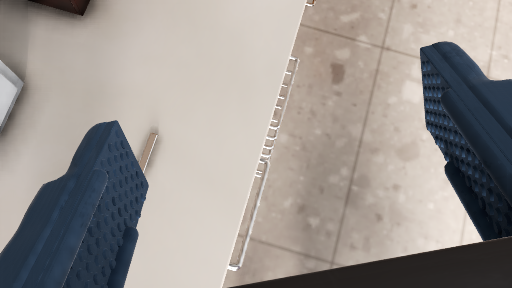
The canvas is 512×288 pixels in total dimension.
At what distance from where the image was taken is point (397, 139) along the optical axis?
5.452 feet

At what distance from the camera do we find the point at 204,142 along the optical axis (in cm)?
69.6

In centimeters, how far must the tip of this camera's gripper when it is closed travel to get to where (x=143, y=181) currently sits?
4.8

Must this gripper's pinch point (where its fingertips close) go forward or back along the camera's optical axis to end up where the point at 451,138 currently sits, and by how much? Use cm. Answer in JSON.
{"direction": "back", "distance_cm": 2.8}

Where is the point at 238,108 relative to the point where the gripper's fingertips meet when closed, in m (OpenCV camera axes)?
(-0.032, -0.046, 0.560)

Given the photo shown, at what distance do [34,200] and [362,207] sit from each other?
1536mm

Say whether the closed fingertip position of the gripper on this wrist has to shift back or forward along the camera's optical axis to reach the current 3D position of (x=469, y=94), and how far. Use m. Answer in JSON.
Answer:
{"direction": "back", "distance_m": 0.041}

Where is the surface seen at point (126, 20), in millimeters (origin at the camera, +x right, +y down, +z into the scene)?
(-203, -194, 745)

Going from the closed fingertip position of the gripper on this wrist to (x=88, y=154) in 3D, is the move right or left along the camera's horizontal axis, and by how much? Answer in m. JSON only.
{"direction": "left", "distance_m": 0.053}

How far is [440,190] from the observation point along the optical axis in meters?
1.618

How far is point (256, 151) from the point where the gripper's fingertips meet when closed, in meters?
0.543

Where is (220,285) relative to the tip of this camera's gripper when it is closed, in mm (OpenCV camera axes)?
(-53, 198, 488)

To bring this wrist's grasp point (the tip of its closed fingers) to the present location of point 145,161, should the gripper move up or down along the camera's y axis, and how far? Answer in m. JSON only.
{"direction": "down", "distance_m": 0.032}

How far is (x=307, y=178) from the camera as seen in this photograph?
1607mm

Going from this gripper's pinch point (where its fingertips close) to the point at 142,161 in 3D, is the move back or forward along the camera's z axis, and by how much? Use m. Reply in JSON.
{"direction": "forward", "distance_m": 0.524}

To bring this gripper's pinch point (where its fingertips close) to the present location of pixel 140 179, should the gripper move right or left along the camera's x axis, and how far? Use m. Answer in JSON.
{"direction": "left", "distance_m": 0.044}

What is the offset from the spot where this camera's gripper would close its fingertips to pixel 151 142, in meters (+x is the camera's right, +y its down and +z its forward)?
(-0.156, 0.005, 0.533)

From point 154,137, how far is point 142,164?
0.141 feet

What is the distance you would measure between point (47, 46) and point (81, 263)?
0.695 metres

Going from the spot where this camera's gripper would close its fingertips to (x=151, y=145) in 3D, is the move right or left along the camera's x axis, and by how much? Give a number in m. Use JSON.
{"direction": "left", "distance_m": 0.156}
